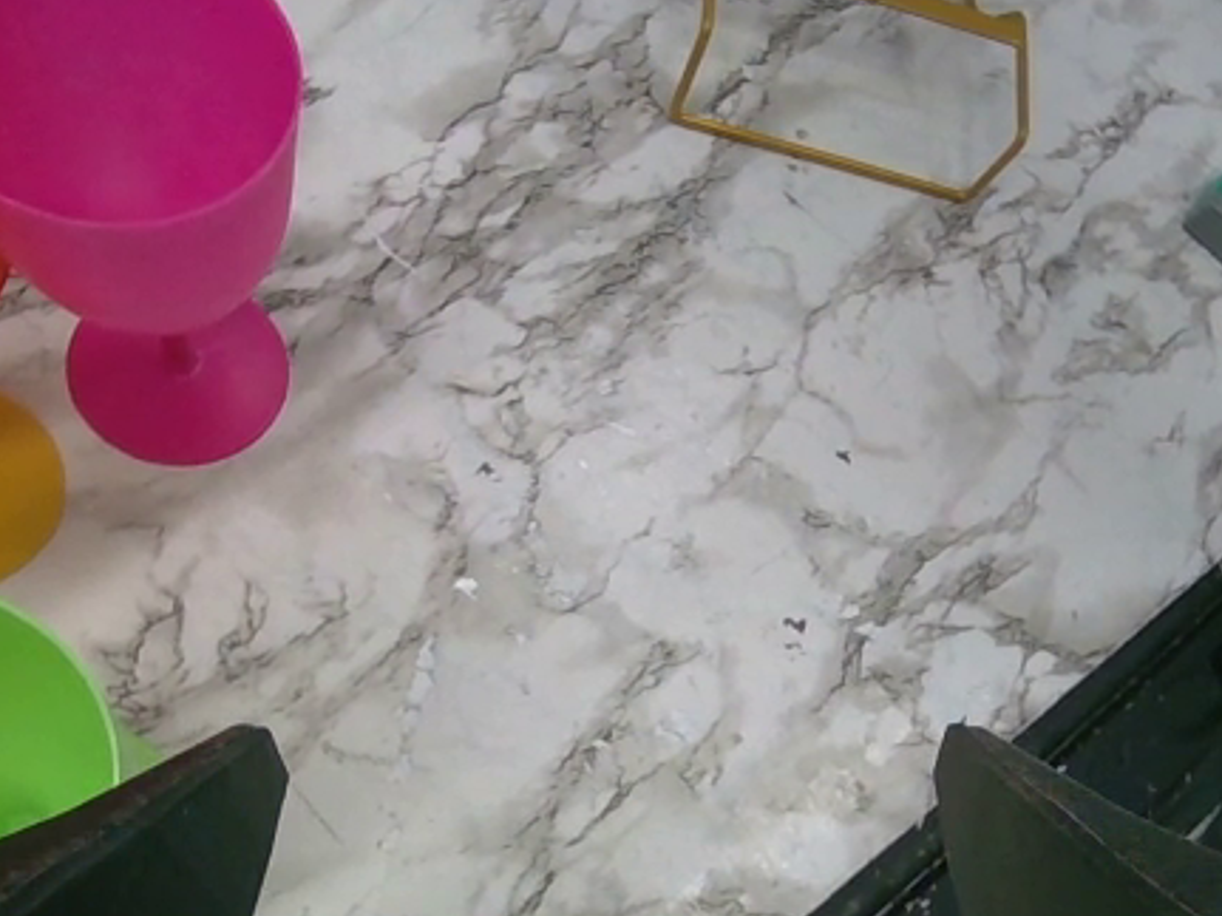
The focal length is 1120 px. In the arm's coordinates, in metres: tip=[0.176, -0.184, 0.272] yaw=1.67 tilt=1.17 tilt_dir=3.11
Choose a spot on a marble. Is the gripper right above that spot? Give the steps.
Marble: at (696, 469)
Going straight down, the gripper lands at: (420, 858)
Offset right in the picture ≈ 0.102 m
Offset up in the picture ≈ 0.157 m
Picture right, in the arm's axes = (cos(yaw), sin(yaw)) = (cos(1.67), sin(1.67)) = (-0.099, 0.995)
Picture up, in the arm's axes = (-sin(yaw), cos(yaw)) = (-0.995, -0.099)
Move = offset right × picture right + offset up × picture up = 0.102 × (-0.099, 0.995) + 0.157 × (-0.995, -0.099) = (-0.166, 0.086) m
Target = tip + move = (0.176, -0.184) + (-0.166, 0.086) = (0.010, -0.098) m
Distance to move = √((-0.166)² + 0.086²) = 0.187 m
Lined up (within 0.02 m)? 0.187 ≥ 0.02, so no
